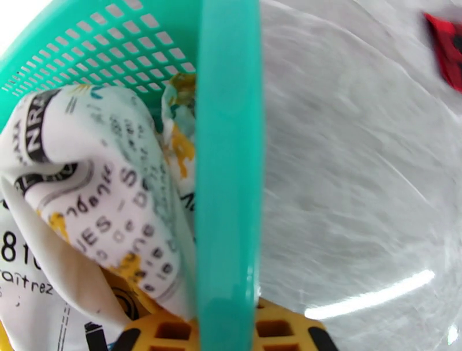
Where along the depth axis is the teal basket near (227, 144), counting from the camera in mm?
51

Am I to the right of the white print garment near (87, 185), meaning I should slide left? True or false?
true

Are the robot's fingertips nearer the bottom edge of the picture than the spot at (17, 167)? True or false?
true

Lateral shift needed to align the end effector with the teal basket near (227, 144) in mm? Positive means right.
-2

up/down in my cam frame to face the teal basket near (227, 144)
up

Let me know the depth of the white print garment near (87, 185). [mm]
56

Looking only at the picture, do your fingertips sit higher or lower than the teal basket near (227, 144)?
lower

